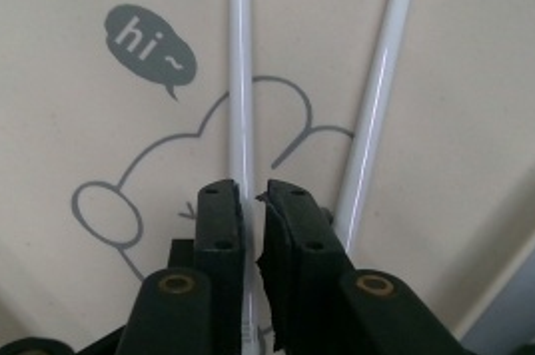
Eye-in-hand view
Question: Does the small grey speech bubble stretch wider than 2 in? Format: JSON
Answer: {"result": false}

